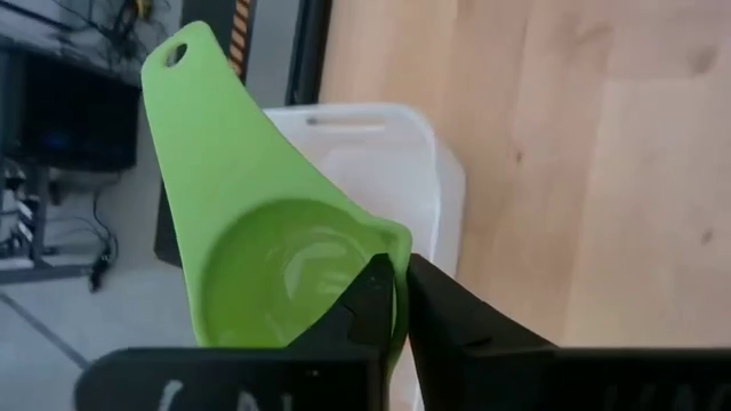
> What's the camera's distance to the spot at column 74, row 305 in centimeters? Reply in plain English.
Approximately 229.4 cm.
> Figure out whether the spot at column 406, row 127 or the spot at column 69, row 369 is nearer the camera. Reply in plain English.
The spot at column 406, row 127, it seems.
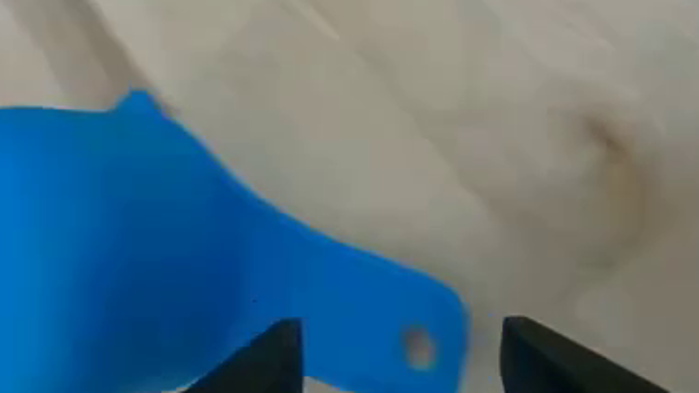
> What's the camera's distance to the spot at column 299, row 160 in centimeters? Reply in plain English.
Approximately 13.8 cm.
> Figure out whether the spot at column 86, row 2 or the spot at column 597, row 184 is nearer the camera. Reply in plain English.
The spot at column 597, row 184, it seems.
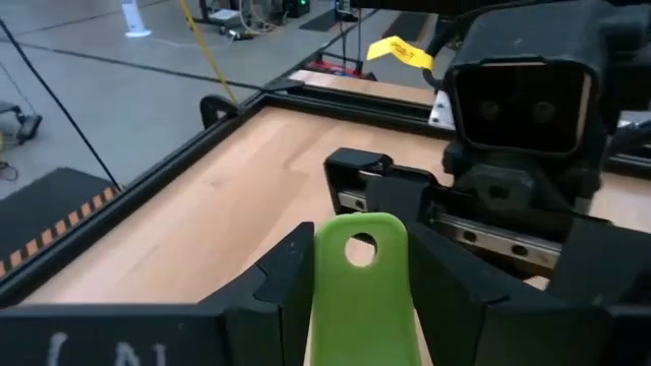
> What's the camera's distance to the spot at column 425, row 303 in centimeters? Reply in plain English.
Approximately 8.5 cm.
> Figure out whether the spot at column 236, row 242 or the spot at column 351, row 18 is nearer the camera. Reply in plain English.
The spot at column 236, row 242, it seems.
